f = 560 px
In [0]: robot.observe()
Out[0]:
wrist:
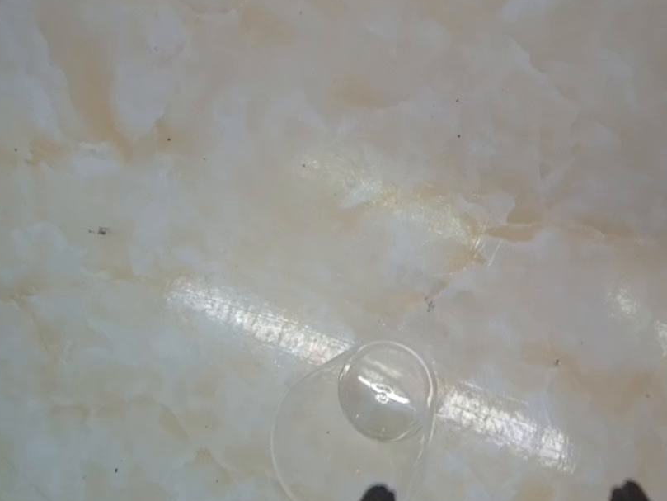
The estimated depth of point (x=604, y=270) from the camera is 197 mm.
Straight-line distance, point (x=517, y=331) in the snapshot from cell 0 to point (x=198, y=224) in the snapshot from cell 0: 138 mm.
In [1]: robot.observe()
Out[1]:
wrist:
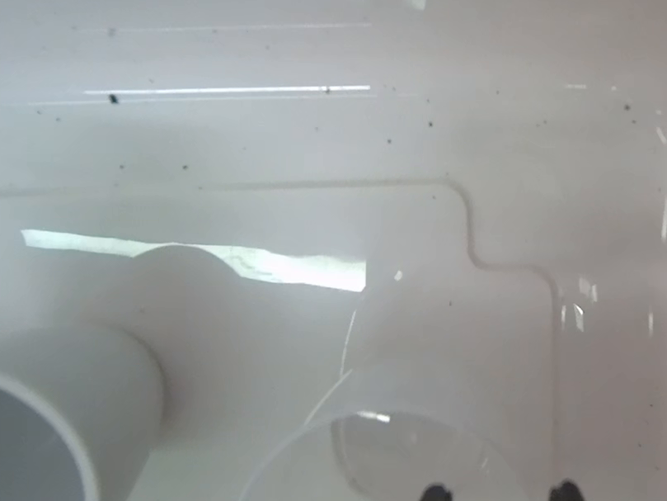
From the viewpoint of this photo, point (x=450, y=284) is 130 mm away.
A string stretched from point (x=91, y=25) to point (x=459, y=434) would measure 119 mm.
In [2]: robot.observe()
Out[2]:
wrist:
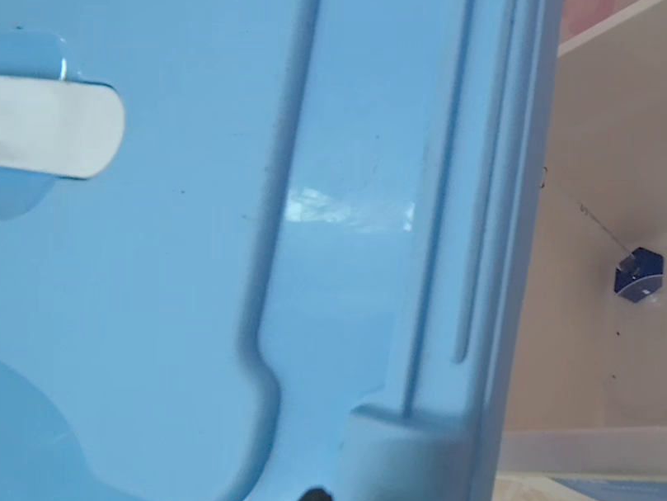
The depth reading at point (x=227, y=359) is 136 mm.
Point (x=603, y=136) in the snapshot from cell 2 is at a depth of 333 mm.
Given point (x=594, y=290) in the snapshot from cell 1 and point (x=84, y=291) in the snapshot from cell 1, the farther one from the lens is point (x=84, y=291) in the snapshot from cell 1.
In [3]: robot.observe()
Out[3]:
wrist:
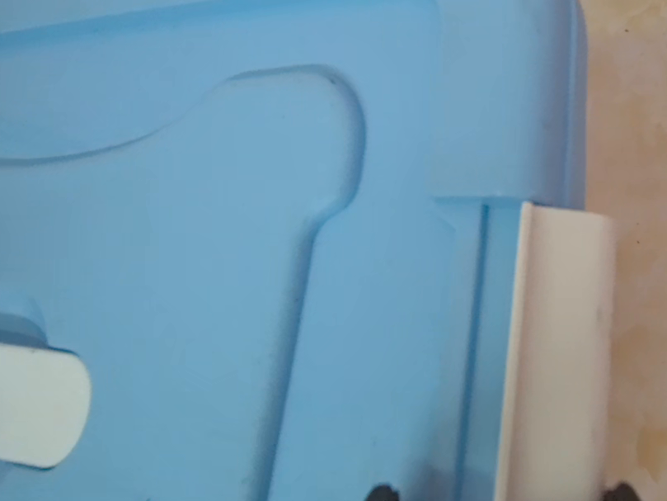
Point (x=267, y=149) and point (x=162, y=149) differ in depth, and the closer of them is point (x=267, y=149).
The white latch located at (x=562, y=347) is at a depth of 87 mm.
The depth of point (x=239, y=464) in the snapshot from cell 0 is 264 mm.
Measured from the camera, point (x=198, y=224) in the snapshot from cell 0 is 255 mm away.
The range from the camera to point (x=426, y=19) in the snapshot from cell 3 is 123 mm.
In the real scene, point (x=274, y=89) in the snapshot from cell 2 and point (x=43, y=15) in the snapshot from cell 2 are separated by 90 mm, point to point.
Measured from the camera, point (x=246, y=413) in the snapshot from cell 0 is 259 mm away.
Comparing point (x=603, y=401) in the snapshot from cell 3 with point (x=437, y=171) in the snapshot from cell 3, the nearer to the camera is point (x=603, y=401) in the snapshot from cell 3.
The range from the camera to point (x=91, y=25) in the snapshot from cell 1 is 136 mm.
